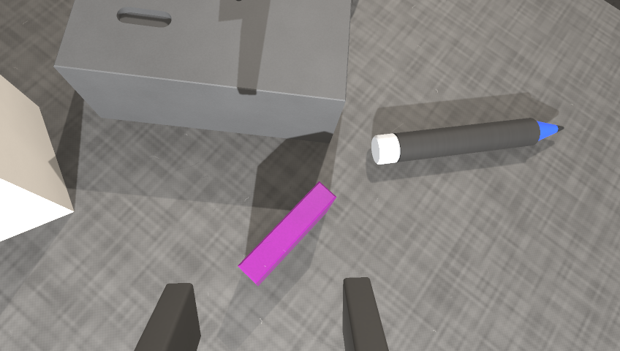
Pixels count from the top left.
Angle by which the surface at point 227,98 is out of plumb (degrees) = 0
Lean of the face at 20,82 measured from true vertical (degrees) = 90
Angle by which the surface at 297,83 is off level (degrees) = 0
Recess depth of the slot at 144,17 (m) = 0.004
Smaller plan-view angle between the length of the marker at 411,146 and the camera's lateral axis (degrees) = 9
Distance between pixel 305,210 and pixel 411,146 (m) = 0.080
